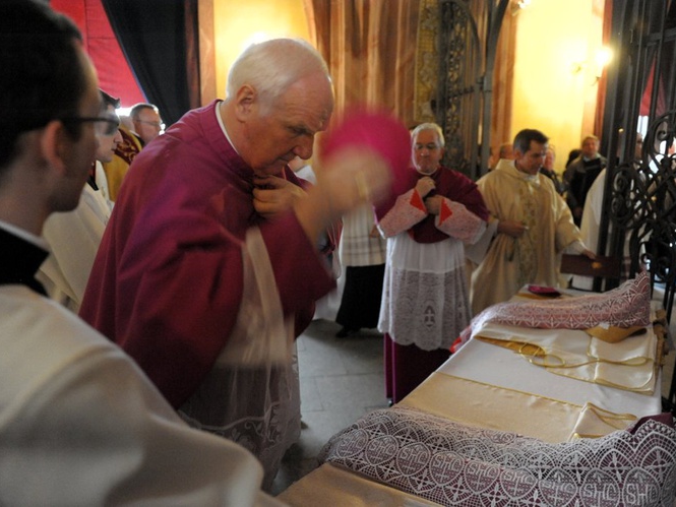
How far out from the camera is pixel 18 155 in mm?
650

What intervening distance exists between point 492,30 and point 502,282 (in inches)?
84.7

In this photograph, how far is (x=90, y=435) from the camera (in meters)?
0.58

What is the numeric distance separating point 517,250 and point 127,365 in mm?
3577

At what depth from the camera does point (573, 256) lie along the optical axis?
3.04m

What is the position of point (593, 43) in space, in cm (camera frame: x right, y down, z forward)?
(363, -300, 793)

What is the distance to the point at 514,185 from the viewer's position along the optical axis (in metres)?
3.96

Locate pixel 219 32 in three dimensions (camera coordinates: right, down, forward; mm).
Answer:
(-1236, -2305, 5823)

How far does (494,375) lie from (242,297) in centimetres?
112

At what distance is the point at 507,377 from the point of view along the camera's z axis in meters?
1.94

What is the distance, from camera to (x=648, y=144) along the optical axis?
2825 mm

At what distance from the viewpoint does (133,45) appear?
5.57 meters

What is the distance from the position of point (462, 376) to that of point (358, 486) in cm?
76

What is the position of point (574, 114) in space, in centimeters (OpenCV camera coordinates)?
(343, -201, 805)

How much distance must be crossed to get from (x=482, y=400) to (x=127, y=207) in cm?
119

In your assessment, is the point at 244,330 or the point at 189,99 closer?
the point at 244,330

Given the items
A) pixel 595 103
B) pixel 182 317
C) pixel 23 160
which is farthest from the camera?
pixel 595 103

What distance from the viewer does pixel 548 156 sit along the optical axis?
645 centimetres

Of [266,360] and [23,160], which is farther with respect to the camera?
[266,360]

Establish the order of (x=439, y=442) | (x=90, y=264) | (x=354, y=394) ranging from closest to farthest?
(x=439, y=442), (x=90, y=264), (x=354, y=394)

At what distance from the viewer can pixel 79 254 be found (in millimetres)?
2035

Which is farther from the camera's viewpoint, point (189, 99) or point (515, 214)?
point (189, 99)

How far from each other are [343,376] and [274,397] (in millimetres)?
2750
